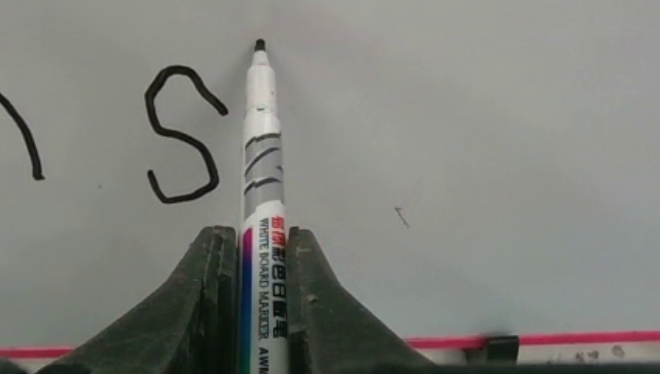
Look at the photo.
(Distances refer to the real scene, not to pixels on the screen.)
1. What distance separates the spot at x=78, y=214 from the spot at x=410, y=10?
Around 129 mm.
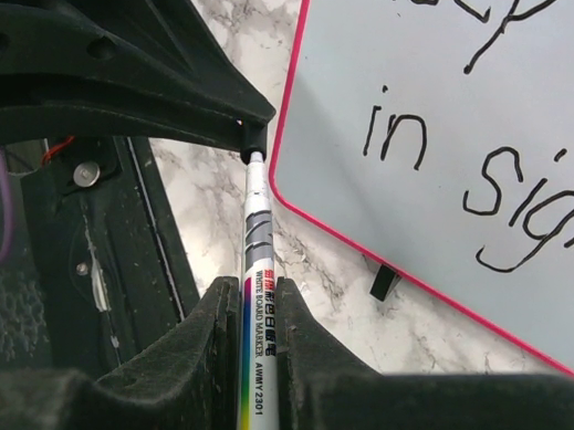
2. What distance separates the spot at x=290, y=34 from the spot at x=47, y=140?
Around 290 mm.
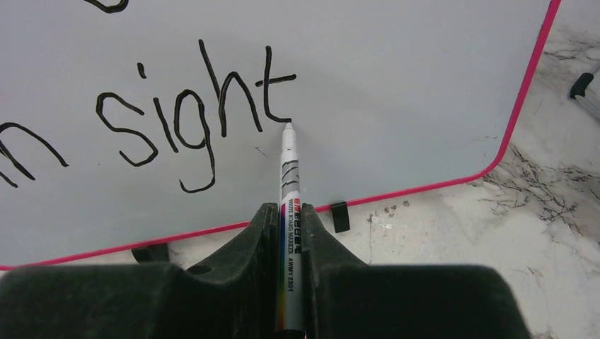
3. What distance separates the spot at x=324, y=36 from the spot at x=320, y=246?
Around 120 mm.
